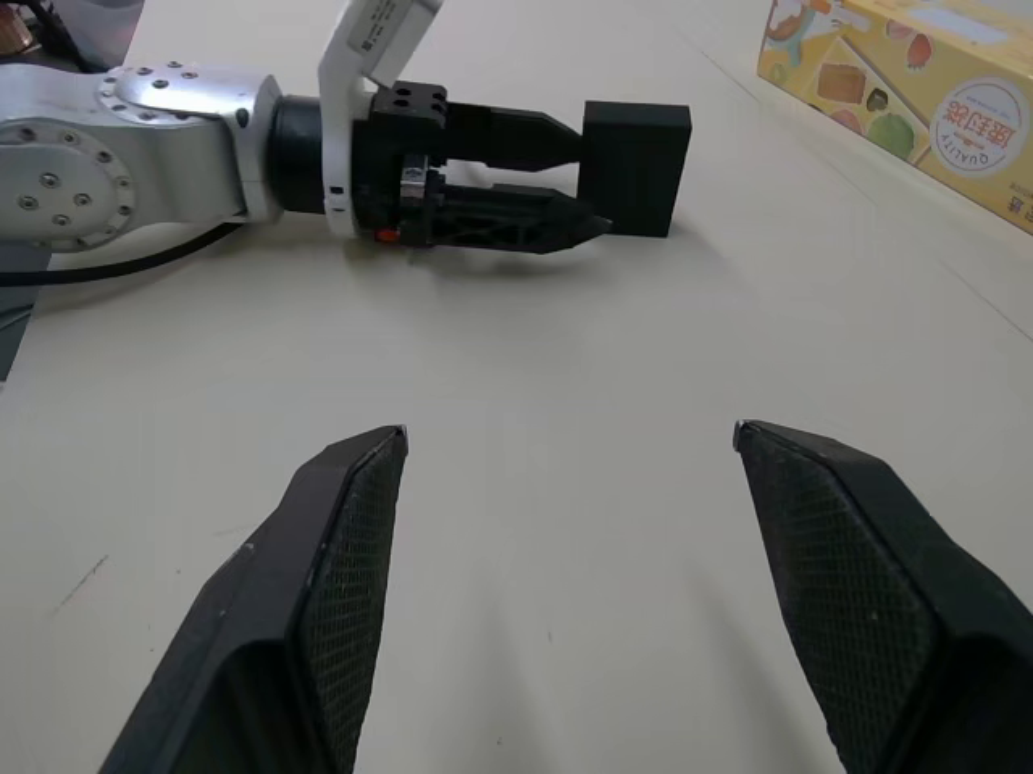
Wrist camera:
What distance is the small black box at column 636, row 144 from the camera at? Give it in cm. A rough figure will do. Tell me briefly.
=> The depth of the small black box at column 636, row 144 is 26 cm.
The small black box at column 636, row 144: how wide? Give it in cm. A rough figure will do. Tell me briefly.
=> The small black box at column 636, row 144 measures 4 cm across.
